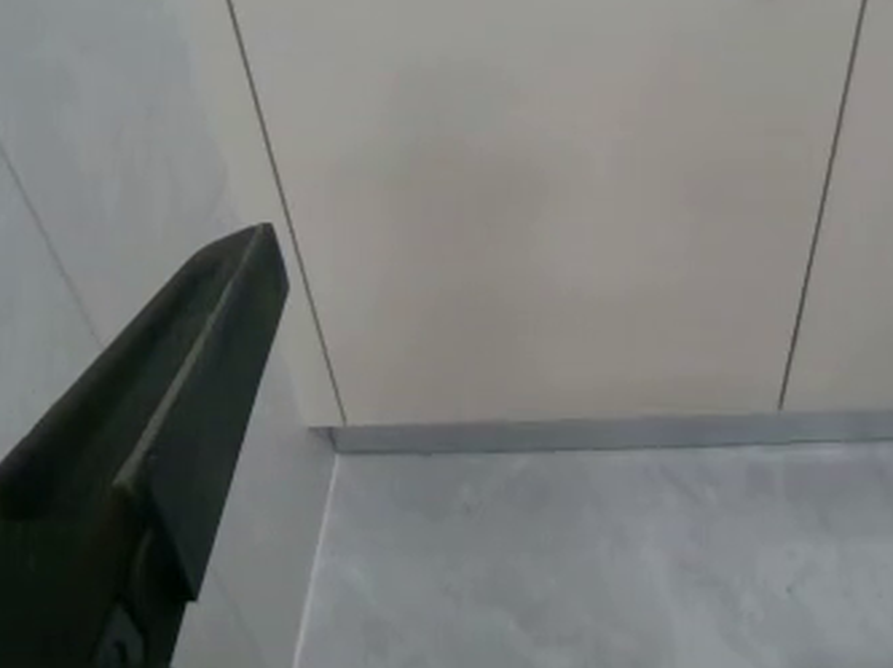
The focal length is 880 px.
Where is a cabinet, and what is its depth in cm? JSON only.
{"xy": [494, 114], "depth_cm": 55.4}
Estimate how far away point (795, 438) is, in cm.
84.5
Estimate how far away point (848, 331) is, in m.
0.691
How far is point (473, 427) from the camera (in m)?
0.813
